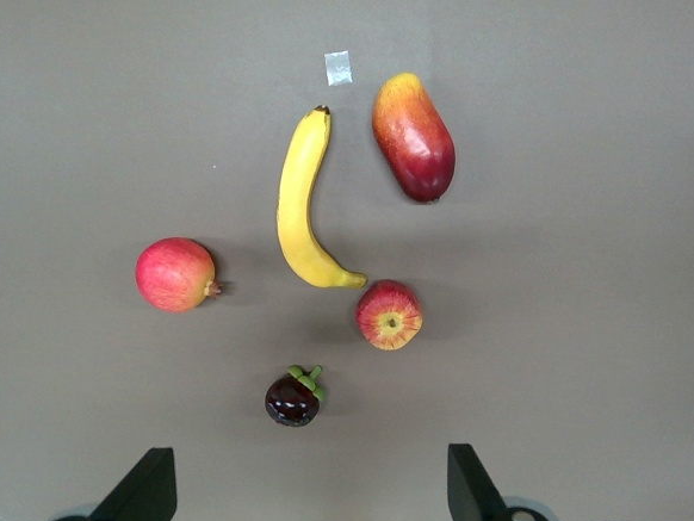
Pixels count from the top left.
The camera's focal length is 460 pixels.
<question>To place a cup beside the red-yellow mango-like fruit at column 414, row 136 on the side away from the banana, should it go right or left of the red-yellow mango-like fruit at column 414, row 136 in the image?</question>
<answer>right</answer>
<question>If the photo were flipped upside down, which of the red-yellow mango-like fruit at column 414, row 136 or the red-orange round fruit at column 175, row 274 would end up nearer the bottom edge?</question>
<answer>the red-yellow mango-like fruit</answer>
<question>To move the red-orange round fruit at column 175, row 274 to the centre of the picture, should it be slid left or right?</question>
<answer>right</answer>
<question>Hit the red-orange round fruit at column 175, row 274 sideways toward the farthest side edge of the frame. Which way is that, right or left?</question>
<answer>right</answer>
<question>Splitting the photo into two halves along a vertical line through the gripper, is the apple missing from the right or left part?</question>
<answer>left</answer>
